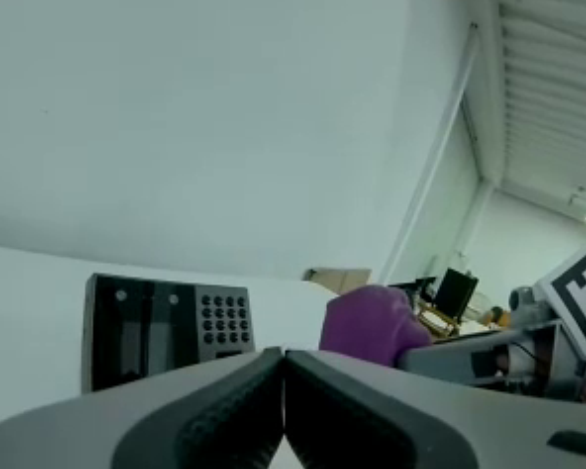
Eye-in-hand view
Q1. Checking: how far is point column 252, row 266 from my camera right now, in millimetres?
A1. 896

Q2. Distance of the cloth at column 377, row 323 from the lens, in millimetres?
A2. 242

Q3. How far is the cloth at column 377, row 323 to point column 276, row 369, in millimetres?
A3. 164

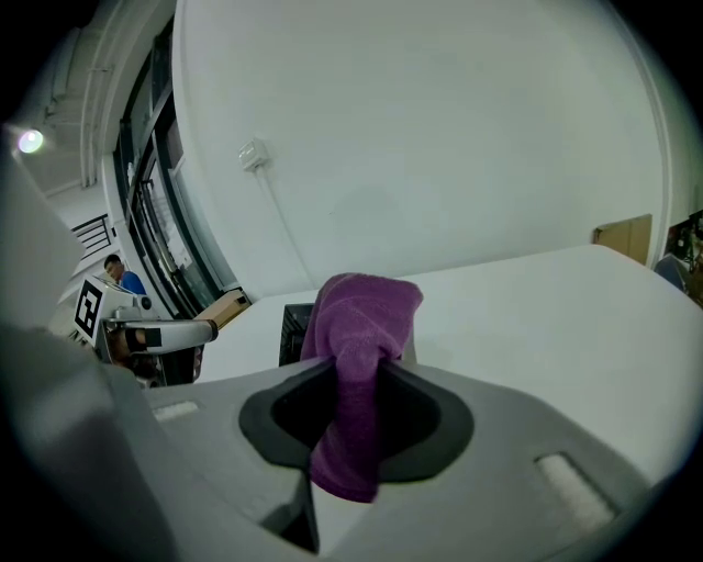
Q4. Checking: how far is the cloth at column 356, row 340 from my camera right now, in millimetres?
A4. 97

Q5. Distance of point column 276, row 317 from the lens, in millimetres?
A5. 461

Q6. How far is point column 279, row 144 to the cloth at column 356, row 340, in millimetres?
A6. 598

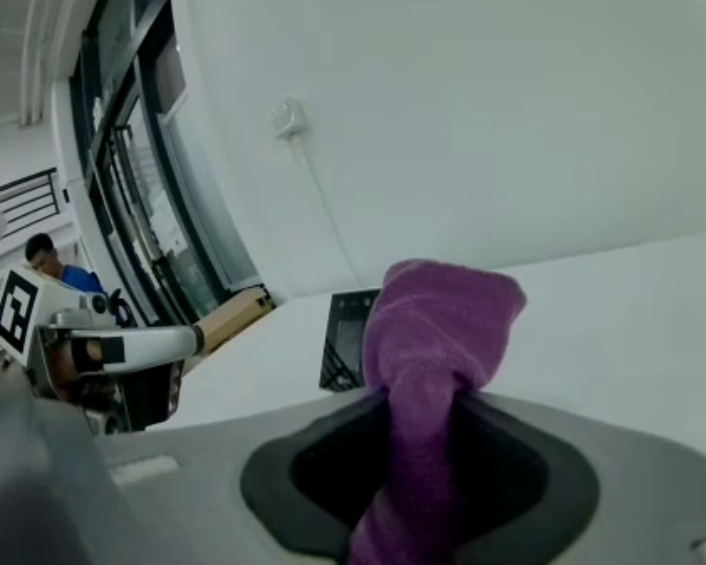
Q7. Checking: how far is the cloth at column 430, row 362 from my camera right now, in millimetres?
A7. 94

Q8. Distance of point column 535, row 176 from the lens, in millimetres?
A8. 417

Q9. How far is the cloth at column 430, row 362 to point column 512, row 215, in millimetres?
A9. 530

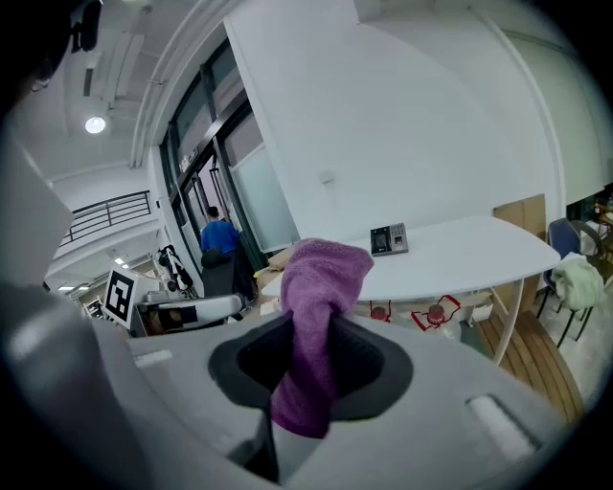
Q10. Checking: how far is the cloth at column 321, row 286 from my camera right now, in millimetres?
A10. 103

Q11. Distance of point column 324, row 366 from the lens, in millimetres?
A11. 88

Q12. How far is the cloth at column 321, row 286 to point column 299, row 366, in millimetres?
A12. 64

